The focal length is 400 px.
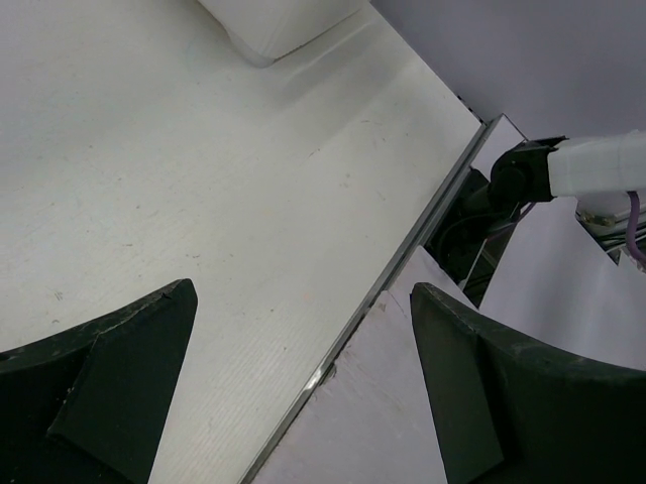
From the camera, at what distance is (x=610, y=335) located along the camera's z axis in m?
0.644

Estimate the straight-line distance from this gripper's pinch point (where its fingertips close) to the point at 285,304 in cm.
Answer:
24.3

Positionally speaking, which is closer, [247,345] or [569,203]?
[247,345]

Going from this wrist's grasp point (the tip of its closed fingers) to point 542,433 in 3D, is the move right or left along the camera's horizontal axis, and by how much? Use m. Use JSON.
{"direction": "right", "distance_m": 0.042}

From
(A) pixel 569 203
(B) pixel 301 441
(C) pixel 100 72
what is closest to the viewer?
(B) pixel 301 441

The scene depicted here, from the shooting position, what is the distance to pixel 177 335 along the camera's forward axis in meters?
0.133

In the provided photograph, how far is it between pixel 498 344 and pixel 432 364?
41 millimetres

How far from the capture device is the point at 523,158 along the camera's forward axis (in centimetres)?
44.9

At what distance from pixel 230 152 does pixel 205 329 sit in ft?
0.618

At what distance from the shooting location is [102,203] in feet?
1.116

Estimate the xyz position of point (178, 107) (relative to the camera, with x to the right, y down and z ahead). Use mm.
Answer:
(-143, -144, 410)

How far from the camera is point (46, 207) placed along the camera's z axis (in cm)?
31.8

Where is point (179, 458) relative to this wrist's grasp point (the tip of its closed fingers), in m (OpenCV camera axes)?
(-0.098, 0.145, 0.149)

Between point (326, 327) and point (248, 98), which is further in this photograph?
point (248, 98)

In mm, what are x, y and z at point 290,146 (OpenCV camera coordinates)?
(-29, -116, 463)

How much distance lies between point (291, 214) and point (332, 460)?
24.2 centimetres

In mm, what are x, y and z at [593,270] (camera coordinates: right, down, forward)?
(489, 44, 690)

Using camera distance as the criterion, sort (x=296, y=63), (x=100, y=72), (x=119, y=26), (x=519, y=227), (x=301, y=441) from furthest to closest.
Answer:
(x=519, y=227), (x=296, y=63), (x=119, y=26), (x=100, y=72), (x=301, y=441)

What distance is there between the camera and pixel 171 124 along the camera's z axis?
399mm

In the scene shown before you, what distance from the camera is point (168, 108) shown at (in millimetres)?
404

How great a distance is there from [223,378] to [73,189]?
205 millimetres

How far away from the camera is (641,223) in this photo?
0.683 metres

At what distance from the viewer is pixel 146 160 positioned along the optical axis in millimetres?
373

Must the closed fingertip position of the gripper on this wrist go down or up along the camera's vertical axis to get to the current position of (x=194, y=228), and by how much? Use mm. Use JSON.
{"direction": "up", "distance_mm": 33}

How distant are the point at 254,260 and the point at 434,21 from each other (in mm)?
570

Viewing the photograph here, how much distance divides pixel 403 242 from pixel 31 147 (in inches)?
15.46
